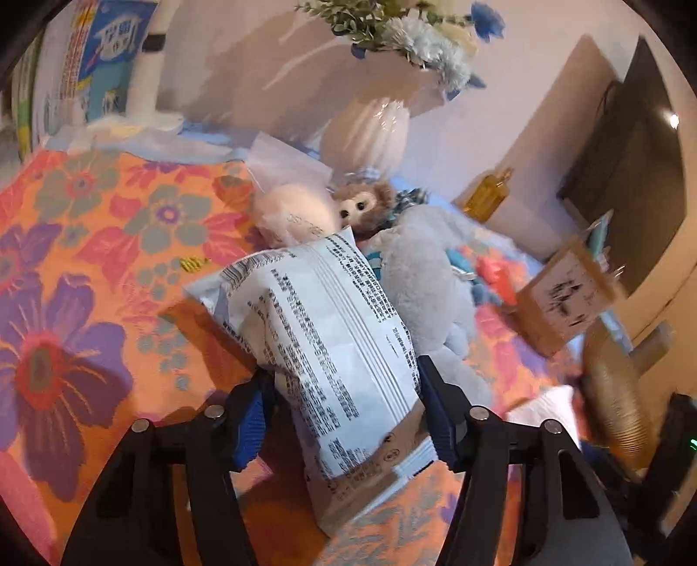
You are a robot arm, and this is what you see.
closer to camera (the grey plush animal at [427, 279] vs the white vase at [370, 131]): the grey plush animal
the bagged white puff at [292, 213] camera distance: 15.7 cm
the small brown monkey toy at [366, 205]/the white printed packet at [331, 314] farther from lens: the small brown monkey toy
Distance (the white vase at [370, 131], the grey plush animal at [427, 279]): 18.1 cm
the spot at pixel [244, 345] depth estimate: 10.4 cm
estimated 3D distance, the white printed packet at [331, 314] to the spot at pixel [296, 304]: 1.3 cm
depth excess of the spot at pixel [401, 125] over the spot at pixel [381, 374]: 14.4 cm
